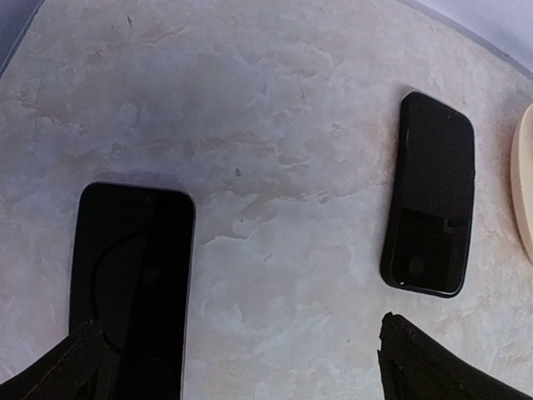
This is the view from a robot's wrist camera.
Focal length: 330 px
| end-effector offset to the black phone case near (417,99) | 13.9cm right, 4.5cm up and 16.5cm forward |
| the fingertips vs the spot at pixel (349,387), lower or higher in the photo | higher |
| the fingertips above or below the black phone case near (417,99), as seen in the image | below |
